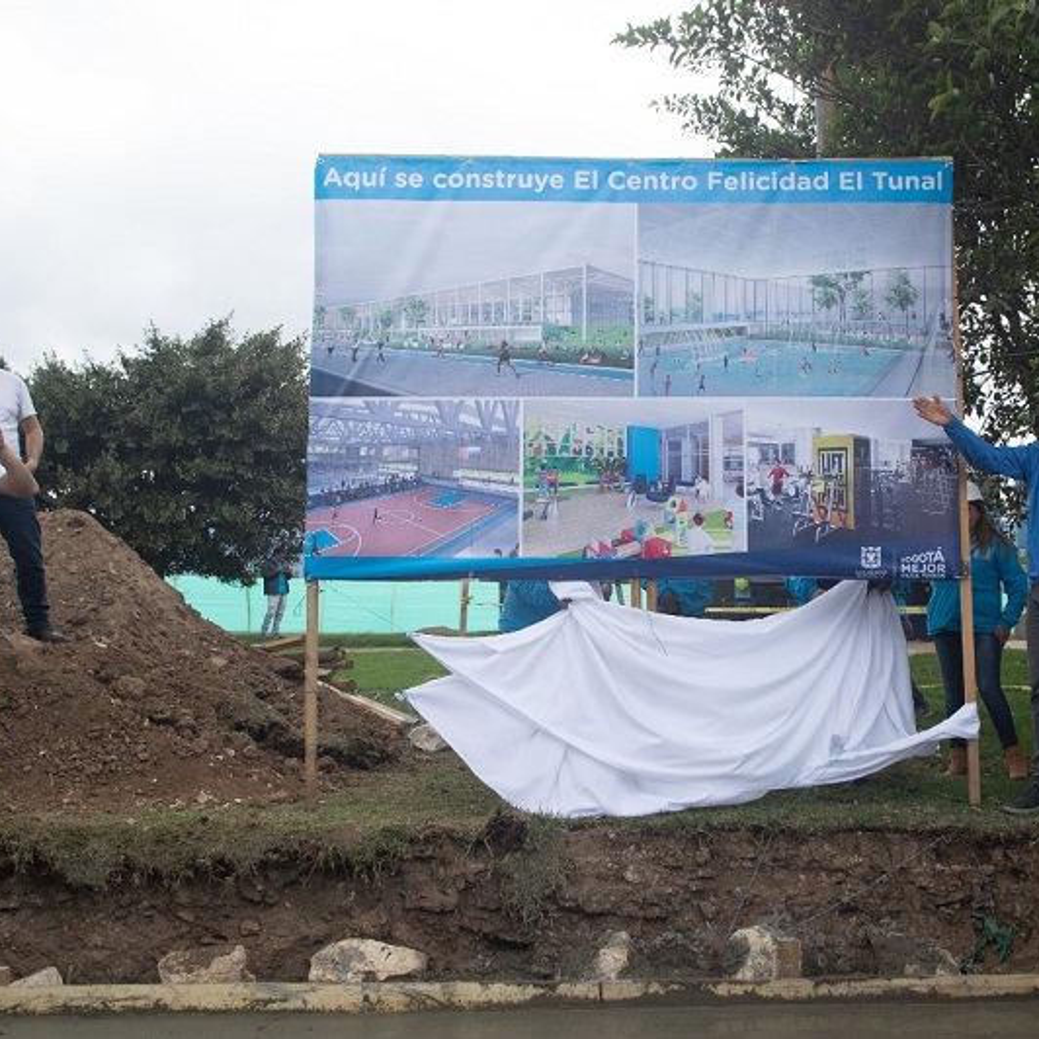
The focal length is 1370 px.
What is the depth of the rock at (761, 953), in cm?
650.4
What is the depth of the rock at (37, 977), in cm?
647.3
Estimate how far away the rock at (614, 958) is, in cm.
655.1
